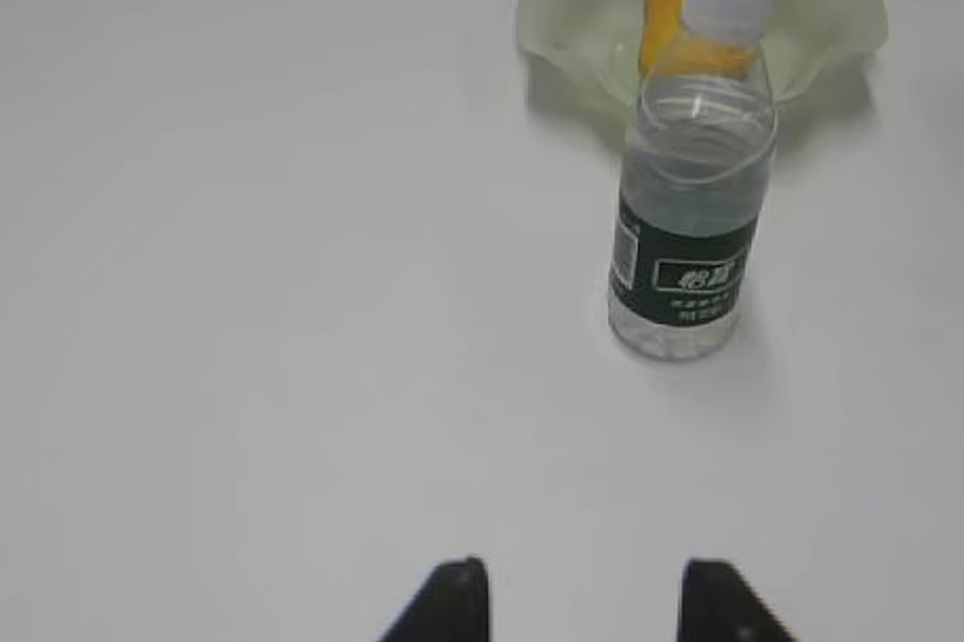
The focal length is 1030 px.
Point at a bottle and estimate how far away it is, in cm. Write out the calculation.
Location: (706, 127)
Endpoints: (625, 141), (768, 167)
Span in pixels = sqrt((768 - 625)^2 + (167 - 141)^2) = 145 px
Real span: about 5.4 cm
Distance = focal length * real span / span in pixels = 1030 * 5.4 / 145 = 38.4 cm
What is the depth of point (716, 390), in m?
0.443
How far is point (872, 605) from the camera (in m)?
0.376
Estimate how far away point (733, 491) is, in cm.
40.8
